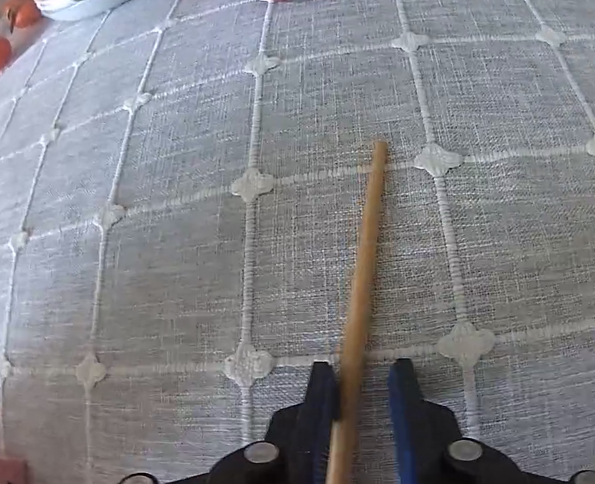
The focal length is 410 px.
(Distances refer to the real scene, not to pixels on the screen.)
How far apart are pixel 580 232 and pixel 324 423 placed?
0.348 feet

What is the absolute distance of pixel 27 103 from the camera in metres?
0.250

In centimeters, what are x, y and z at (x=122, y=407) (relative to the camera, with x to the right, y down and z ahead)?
(-6.9, 6.1, 13.9)

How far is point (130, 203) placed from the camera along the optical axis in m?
0.176

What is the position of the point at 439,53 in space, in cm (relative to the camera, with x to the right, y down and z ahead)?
(6.1, -8.7, 16.5)

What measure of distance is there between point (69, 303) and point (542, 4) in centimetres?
27.7

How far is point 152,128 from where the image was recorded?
0.192 metres

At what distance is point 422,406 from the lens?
91 millimetres

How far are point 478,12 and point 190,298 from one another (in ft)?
0.623

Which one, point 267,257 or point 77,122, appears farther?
point 77,122

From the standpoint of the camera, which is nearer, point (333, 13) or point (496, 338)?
point (496, 338)

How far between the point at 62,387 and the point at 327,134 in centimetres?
15.5

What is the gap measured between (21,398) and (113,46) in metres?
0.221

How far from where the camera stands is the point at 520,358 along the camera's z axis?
0.109 metres

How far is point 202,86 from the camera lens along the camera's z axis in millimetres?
195

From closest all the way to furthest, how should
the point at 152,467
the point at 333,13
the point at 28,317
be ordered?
the point at 152,467 < the point at 28,317 < the point at 333,13

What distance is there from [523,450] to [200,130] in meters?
0.180

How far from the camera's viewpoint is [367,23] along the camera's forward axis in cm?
18.5

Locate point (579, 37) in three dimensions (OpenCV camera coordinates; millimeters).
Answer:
(134, -107, 151)

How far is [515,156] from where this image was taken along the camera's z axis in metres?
0.136

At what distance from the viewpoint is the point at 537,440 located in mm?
97

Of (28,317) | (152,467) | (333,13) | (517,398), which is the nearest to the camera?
(517,398)

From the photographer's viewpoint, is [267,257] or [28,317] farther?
[28,317]
